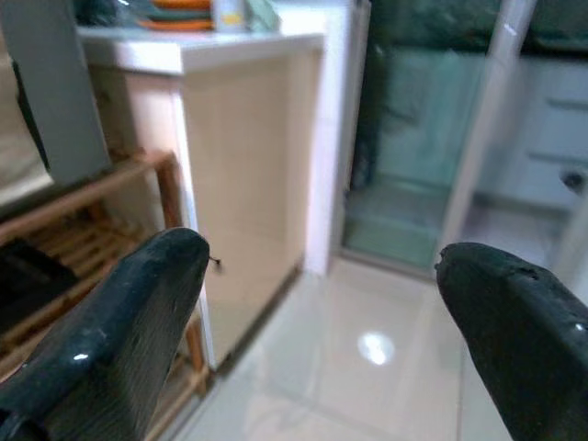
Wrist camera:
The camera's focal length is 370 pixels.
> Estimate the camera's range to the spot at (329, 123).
1016 millimeters.
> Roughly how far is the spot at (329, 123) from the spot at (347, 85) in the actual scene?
107 millimeters.
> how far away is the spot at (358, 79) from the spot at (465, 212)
496 millimeters.
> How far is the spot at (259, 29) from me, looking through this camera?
892 millimeters.
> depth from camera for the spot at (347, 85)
980 millimeters.
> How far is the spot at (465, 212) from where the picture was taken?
1095 millimeters.
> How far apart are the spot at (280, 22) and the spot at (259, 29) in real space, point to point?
70 millimeters.
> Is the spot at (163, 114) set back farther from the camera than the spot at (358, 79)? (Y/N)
N.
